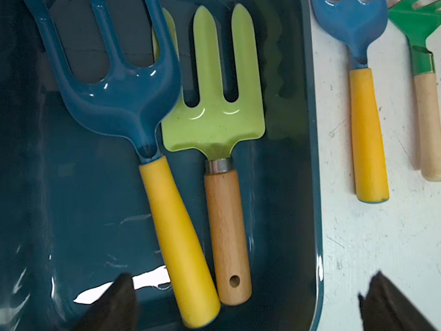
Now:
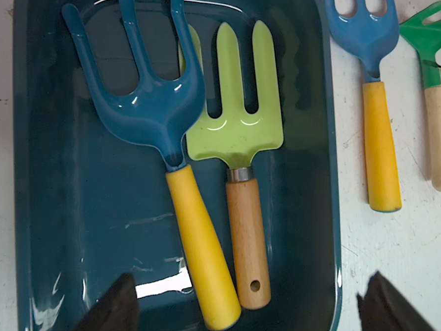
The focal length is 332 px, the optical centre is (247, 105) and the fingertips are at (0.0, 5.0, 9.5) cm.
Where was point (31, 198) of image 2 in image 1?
out of view
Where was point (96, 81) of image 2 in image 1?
[62, 68]
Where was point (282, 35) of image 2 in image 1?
[264, 20]
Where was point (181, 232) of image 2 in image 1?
[156, 226]
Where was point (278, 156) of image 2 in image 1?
[259, 146]
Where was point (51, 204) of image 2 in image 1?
[13, 199]
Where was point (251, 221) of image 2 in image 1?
[230, 214]
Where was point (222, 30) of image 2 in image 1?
[200, 14]
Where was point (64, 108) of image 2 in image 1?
[27, 97]
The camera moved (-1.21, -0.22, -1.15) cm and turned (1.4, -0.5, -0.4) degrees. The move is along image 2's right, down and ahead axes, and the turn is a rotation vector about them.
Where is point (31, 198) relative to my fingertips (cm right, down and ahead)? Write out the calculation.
Same point in image 1: out of view, so can't triangulate
Estimated depth ≈ 14.8 cm
Right of the camera ≈ -9.6 cm
Down from the camera ≈ 3.9 cm
Offset = (right, down, depth) - fingertips = (-9.6, 3.9, 14.8) - (0.0, 5.0, 9.5) = (-9.6, -1.1, 5.3) cm
Would the fingertips close on that exact spot? no
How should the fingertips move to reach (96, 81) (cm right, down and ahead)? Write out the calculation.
Same point in image 1: (62, 68)
Lens distortion: small
Without the rotation = (62, 68) rotated by (-1.4, 0.5, 0.4) degrees = (66, 75)
Parallax in x = 66 - 96 = -30 px
Pixels from centre = 66 - 247 = -181 px
Depth = (focal length · move right - pixels from centre · move ahead) / parallax = (332 · (-1.21) - (-181) · (-1.15)) / (-30) = (-401.72 - 208.15) / (-30) = -609.87 / (-30) = 20.3 cm
Right of the camera = (x - centre x) · depth / focal length = (96 - 247) · 20.3 / 332 = -9.2 cm
Down from the camera = (y - centre y) · depth / focal length = (81 - 105) · 20.3 / 332 = -1.5 cm
Offset = (right, down, depth) - fingertips = (-9.2, -1.5, 20.3) - (0.0, 5.0, 9.5) = (-9.2, -6.5, 10.8) cm
Would the fingertips close on that exact spot? no
